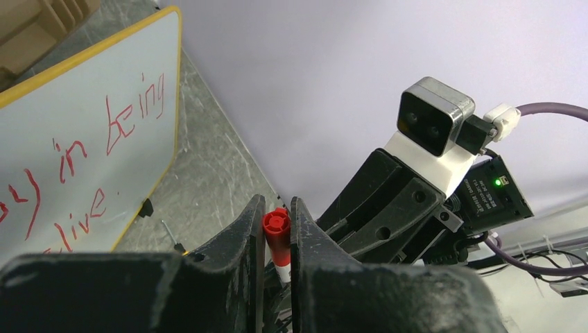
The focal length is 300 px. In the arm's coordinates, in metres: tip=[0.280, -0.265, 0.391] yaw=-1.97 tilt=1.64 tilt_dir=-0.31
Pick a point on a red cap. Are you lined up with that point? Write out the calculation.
Red cap: pixel (276, 223)
Going straight down, the gripper lands: below the picture
Offset right in the picture: about -0.015 m
Offset up in the picture: about -0.025 m, ignoring height (the point only appears above the landing spot because of the viewpoint)
Picture right, in the arm's axes = (cos(yaw), sin(yaw)) = (cos(-1.97), sin(-1.97)) = (-0.389, -0.921)
Picture up, in the arm's axes = (-sin(yaw), cos(yaw)) = (0.921, -0.389)
Move = offset right * picture right + offset up * picture up = -0.015 * (-0.389, -0.921) + (-0.025) * (0.921, -0.389) = (-0.017, 0.024) m
Goal = tip + move = (0.280, -0.265) + (-0.017, 0.024) = (0.263, -0.241) m
Length of the move = sqrt((-0.017)^2 + 0.024^2) = 0.029 m
Lined up (within 0.02 m)? 0.029 >= 0.02, so no
